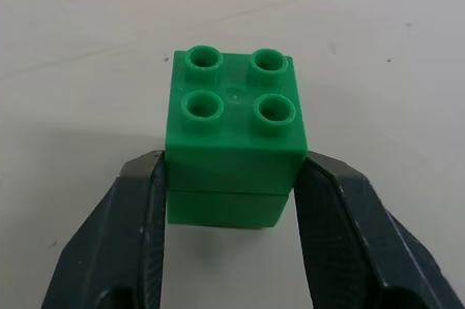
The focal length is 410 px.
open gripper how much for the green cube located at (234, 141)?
1.2 inches.
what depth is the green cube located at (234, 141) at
3.6 inches.
